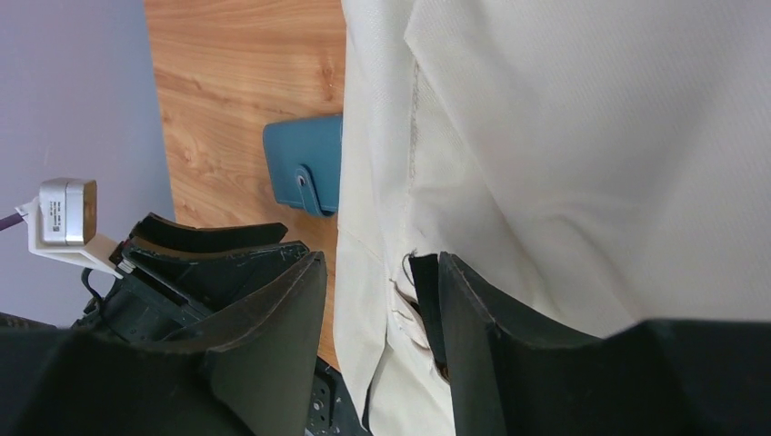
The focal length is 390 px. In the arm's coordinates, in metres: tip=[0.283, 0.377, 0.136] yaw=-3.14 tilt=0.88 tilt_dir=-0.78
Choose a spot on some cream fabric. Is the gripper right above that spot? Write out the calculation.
Cream fabric: pixel (557, 129)
Going straight down, the gripper lands at: (413, 240)
Offset right in the picture ≈ 0.055 m
Offset up in the picture ≈ 0.051 m
Picture right, in the arm's axes = (cos(yaw), sin(yaw)) = (cos(-3.14), sin(-3.14)) = (-1.000, -0.002)
Picture up, in the arm's axes = (-sin(yaw), cos(yaw)) = (0.002, -1.000)
Move = offset right × picture right + offset up × picture up = 0.055 × (-1.000, -0.002) + 0.051 × (0.002, -1.000) = (-0.055, -0.051) m
Goal = tip + move = (0.283, 0.377) + (-0.055, -0.051) = (0.228, 0.326) m
Distance to move = √((-0.055)² + (-0.051)²) = 0.075 m
Lined up (within 0.02 m)? 0.075 ≥ 0.02, so no
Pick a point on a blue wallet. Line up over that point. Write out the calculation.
Blue wallet: pixel (301, 141)
Going straight down, the gripper lands at: (413, 240)
Offset right in the picture ≈ -0.164 m
Offset up in the picture ≈ 0.025 m
Picture right, in the arm's axes = (cos(yaw), sin(yaw)) = (cos(-3.14), sin(-3.14)) = (-1.000, -0.002)
Picture up, in the arm's axes = (-sin(yaw), cos(yaw)) = (0.002, -1.000)
Move = offset right × picture right + offset up × picture up = -0.164 × (-1.000, -0.002) + 0.025 × (0.002, -1.000) = (0.164, -0.025) m
Goal = tip + move = (0.283, 0.377) + (0.164, -0.025) = (0.447, 0.352) m
Distance to move = √(0.164² + (-0.025)²) = 0.166 m
Lined up already (within 0.02 m)? 0.166 ≥ 0.02, so no
